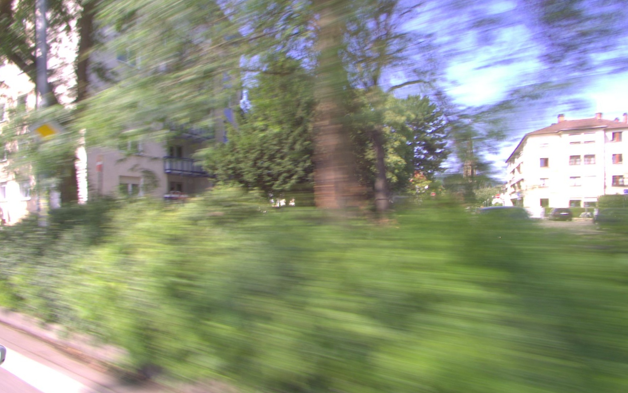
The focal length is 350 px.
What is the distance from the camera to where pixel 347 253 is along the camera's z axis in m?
2.68

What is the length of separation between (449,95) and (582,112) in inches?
189

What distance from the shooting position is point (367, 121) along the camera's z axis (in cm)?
220

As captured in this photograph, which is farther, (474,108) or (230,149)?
(230,149)

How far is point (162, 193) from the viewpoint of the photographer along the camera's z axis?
25.1 m

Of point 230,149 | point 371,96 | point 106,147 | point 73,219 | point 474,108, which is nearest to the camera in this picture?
point 371,96

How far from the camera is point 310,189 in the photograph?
22781 millimetres

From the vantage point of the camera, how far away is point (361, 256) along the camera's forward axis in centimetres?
307

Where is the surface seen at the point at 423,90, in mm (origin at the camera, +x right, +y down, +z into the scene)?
(441, -409, 1433)

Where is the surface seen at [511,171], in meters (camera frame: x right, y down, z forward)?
(0.96, -0.12, 1.71)

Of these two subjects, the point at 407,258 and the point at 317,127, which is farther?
the point at 317,127

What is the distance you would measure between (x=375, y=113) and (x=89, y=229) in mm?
5741

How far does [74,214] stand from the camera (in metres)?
6.53

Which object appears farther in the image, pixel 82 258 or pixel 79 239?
pixel 79 239

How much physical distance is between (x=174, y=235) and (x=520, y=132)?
3.16 m

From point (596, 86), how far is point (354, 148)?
8.05ft

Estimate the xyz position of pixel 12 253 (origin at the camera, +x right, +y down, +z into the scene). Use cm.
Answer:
(-443, 81, 522)

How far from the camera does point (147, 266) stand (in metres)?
3.34

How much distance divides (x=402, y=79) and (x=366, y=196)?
36.2 metres

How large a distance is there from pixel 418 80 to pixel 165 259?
276cm

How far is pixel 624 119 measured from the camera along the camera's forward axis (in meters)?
58.2

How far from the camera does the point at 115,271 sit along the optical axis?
374cm

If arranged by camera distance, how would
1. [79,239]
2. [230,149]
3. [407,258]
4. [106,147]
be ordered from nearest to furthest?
[407,258] < [106,147] < [79,239] < [230,149]
